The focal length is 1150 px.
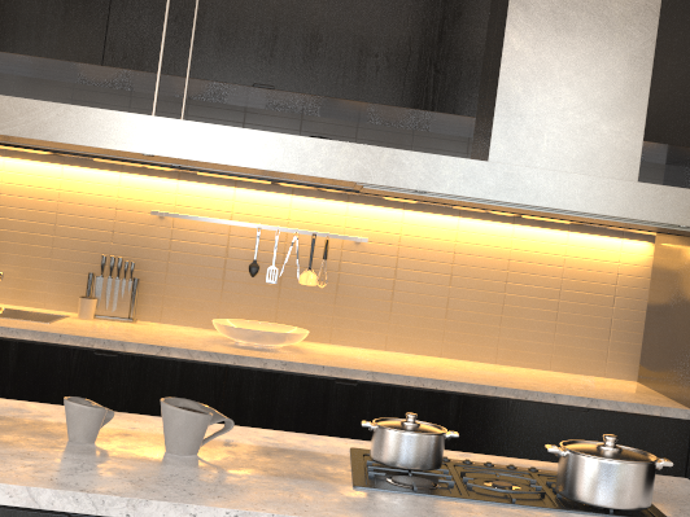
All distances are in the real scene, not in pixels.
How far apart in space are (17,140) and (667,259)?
3977mm

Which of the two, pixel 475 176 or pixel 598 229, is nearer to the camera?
pixel 475 176

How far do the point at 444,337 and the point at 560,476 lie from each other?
10.9ft

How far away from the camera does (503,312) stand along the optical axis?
630 cm

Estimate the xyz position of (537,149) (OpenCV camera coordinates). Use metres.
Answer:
(0.47, -0.27, 2.80)

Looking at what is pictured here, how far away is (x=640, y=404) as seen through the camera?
534 cm

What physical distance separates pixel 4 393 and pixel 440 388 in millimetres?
1962

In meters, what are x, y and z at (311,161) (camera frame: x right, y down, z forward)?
(-0.08, -0.23, 2.73)

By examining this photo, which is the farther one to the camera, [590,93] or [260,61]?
[260,61]

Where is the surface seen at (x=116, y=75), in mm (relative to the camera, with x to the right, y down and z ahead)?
(-1094, -878, 5580)

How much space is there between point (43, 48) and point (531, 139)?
3.09m

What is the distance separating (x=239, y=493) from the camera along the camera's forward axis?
2.69 meters

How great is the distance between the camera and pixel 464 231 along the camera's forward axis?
248 inches

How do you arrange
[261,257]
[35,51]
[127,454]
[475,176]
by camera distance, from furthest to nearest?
[261,257], [35,51], [127,454], [475,176]

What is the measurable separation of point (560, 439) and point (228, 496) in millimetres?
2973

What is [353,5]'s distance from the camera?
5241 mm

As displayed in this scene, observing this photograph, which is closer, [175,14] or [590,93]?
[590,93]

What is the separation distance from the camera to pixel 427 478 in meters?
3.08

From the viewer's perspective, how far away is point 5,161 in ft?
20.5

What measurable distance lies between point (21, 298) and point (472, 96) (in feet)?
8.85

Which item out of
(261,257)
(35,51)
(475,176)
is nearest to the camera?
(475,176)

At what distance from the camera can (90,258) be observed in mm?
6268

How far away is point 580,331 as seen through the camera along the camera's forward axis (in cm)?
631
